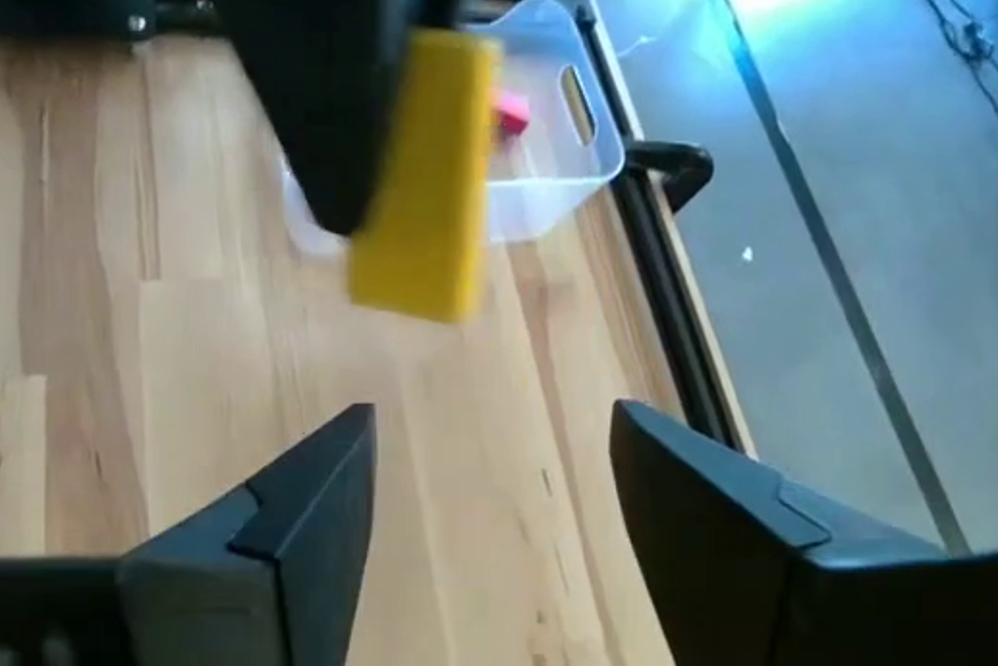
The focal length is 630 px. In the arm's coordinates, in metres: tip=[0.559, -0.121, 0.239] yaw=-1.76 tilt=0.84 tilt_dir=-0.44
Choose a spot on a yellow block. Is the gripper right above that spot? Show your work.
Yellow block: pixel (417, 244)
Where the gripper would land: (338, 551)
Error right in the picture ~ -0.013 m (as if seen from straight overhead; perspective puts the point's pixel right of the landing spot)
Error up in the picture ~ 0.041 m
Picture right, in the arm's axes = (cos(yaw), sin(yaw)) = (cos(-1.76), sin(-1.76)) = (-0.188, -0.982)
Picture up, in the arm's axes = (-sin(yaw), cos(yaw)) = (0.982, -0.188)
Move = error right * picture right + error up * picture up = -0.013 * (-0.188, -0.982) + 0.041 * (0.982, -0.188) = (0.043, 0.005) m
New position = tip + move = (0.559, -0.121) + (0.043, 0.005) = (0.602, -0.116) m
Length of the move = sqrt(0.043**2 + 0.005**2) = 0.043 m
Lined up (within 0.02 m)? 0.043 >= 0.02, so no
